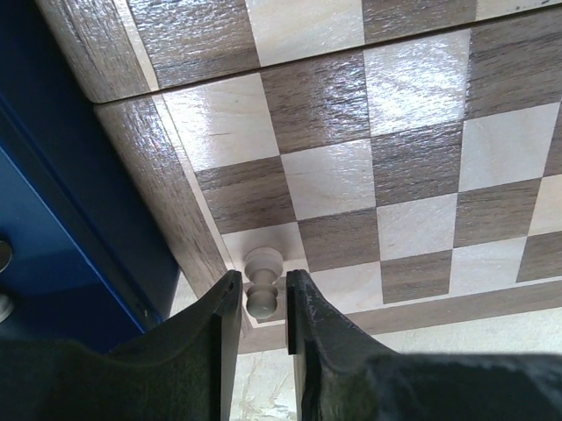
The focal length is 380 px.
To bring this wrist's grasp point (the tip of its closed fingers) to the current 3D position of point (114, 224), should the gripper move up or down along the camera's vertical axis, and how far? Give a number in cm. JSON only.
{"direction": "up", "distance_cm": 2.2}

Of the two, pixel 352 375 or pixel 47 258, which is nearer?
pixel 352 375

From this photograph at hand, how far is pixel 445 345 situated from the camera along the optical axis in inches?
9.57

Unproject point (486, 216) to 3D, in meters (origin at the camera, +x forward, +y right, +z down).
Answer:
(0.146, 0.081, 0.002)

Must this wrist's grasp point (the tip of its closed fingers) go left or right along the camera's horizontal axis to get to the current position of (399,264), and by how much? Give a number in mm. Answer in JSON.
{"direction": "right", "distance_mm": 55}

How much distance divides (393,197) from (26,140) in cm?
11.5

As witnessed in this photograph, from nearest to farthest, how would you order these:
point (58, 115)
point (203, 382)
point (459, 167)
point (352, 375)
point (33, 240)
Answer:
point (352, 375) < point (203, 382) < point (58, 115) < point (459, 167) < point (33, 240)

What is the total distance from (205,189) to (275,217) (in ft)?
0.09

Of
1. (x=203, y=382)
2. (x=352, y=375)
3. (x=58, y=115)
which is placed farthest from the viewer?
(x=58, y=115)

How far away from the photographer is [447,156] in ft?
0.42

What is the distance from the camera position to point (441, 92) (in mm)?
116

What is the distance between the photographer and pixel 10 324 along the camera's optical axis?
0.622ft

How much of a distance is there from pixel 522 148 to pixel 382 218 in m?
0.05

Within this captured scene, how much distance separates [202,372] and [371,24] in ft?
0.32

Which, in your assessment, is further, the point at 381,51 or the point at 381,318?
the point at 381,318

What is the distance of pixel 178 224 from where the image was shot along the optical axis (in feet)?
0.48

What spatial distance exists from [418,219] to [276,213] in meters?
0.06

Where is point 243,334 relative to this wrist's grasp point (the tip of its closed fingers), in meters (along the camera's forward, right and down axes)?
(0.042, -0.014, 0.036)

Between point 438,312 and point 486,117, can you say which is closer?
point 486,117

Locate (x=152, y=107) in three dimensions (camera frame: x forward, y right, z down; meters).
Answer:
(0.118, -0.040, -0.032)

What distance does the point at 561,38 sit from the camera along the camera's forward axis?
106mm

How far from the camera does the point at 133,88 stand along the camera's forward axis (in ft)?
0.37

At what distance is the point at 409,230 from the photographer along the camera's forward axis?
15.0cm

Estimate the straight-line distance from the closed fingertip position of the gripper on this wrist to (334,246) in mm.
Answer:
30

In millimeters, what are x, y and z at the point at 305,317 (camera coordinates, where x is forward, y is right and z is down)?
(94, 6, 27)

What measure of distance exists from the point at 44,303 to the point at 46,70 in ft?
0.46

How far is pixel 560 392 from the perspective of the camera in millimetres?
31
